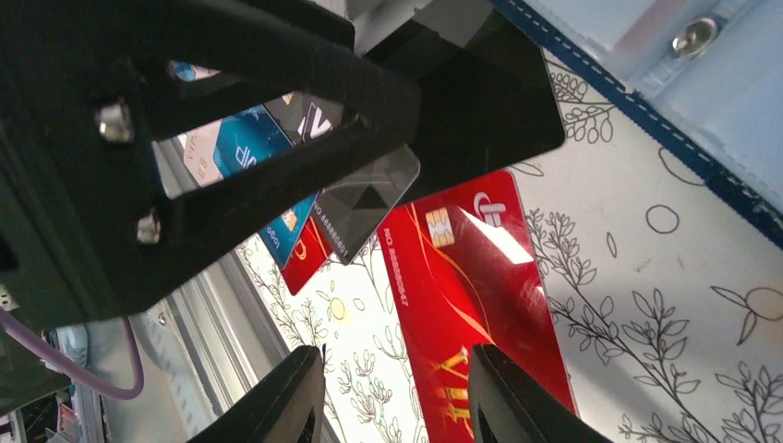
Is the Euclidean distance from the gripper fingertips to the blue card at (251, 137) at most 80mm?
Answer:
no
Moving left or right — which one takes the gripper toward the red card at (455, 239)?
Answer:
right
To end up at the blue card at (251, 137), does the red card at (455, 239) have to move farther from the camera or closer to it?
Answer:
farther
